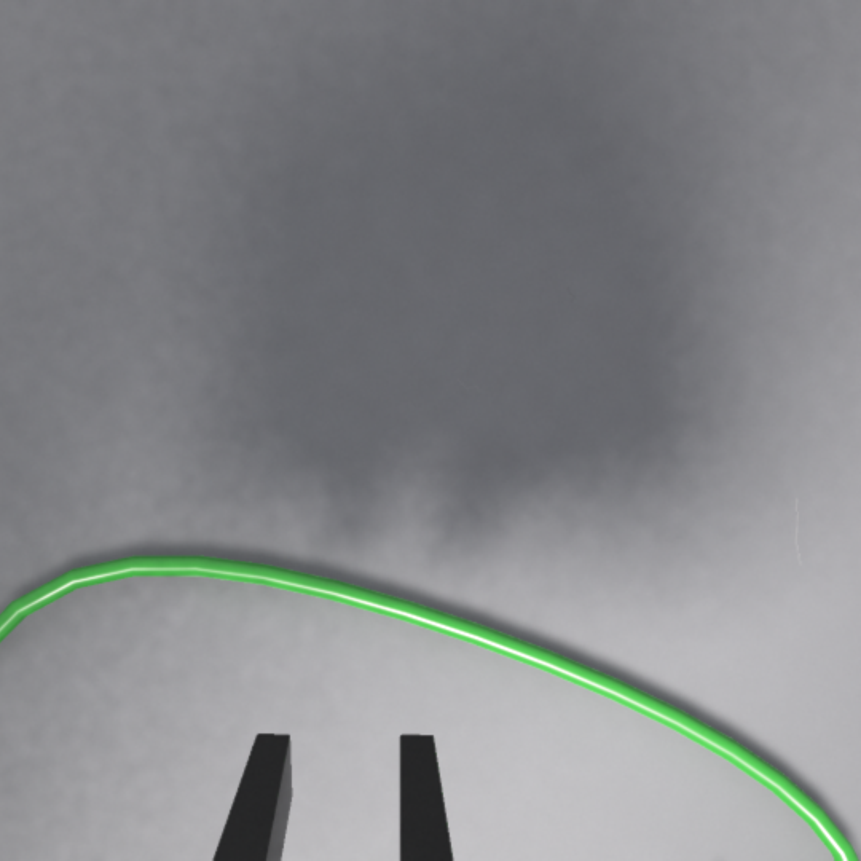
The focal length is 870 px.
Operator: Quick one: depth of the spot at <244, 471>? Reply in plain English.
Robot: That's 25.0 cm.
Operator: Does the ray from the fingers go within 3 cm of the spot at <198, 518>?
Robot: no
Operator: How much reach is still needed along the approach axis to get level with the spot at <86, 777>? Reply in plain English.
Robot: Still 4.7 cm.
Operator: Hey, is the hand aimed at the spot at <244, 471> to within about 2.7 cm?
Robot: no
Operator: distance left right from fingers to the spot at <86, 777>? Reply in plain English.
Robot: 7.2 cm left or so.
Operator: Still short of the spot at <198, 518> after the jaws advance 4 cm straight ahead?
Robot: yes
